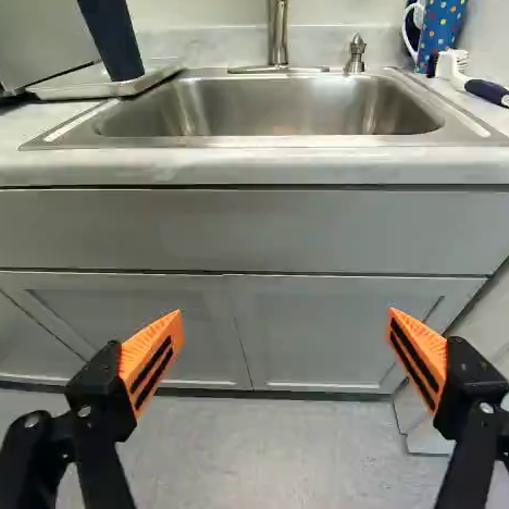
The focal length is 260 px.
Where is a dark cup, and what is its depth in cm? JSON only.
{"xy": [108, 30], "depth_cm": 46.9}
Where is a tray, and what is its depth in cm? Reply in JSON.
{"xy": [88, 88], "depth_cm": 48.9}
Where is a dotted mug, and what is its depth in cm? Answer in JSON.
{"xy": [444, 28], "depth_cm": 55.1}
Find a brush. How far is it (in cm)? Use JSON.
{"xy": [492, 92], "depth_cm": 42.5}
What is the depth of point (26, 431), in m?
0.096
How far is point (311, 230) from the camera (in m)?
0.370
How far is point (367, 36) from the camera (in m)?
0.673
